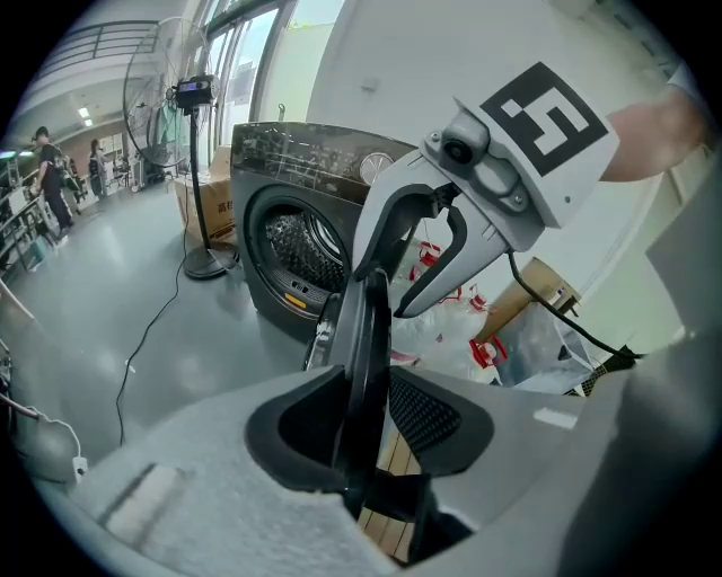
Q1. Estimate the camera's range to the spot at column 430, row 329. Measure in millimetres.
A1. 564mm.

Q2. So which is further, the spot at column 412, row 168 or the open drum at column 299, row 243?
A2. The open drum at column 299, row 243.

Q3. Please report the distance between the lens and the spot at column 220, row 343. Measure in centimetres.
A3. 67.3cm.

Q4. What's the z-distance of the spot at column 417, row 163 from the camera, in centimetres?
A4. 10.9cm.

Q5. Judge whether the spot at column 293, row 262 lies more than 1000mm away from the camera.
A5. No.

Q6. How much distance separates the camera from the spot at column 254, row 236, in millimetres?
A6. 533mm.

